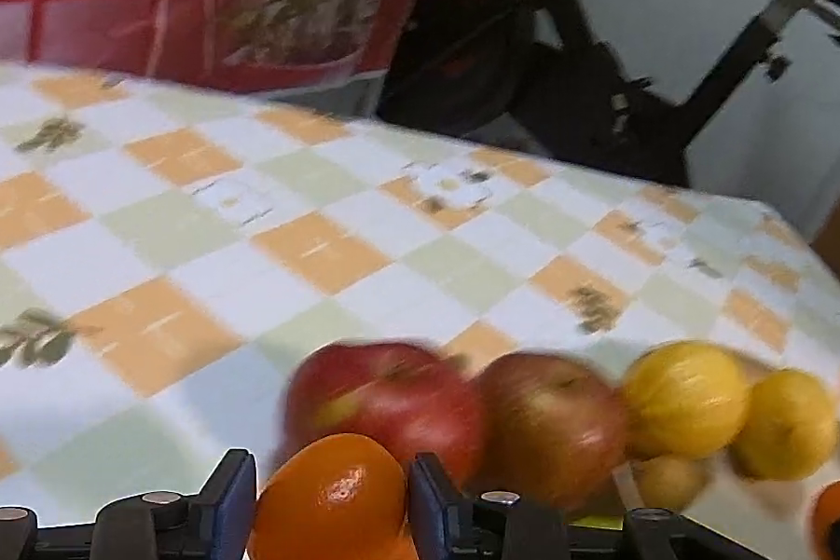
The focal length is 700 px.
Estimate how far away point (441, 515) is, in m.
0.12
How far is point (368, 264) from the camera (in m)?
0.37
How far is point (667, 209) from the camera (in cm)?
53.7
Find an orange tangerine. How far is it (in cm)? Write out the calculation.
Position in the image: (323, 503)
Opposite edges: (265, 489), (395, 544)
Size in the image = √((395 - 265)² + (544 - 489)²) = 141 px
Actual size ≈ 3.1 cm
Distance = focal length · actual size / size in the image = 700 · 3.1 / 141 = 15.4 cm
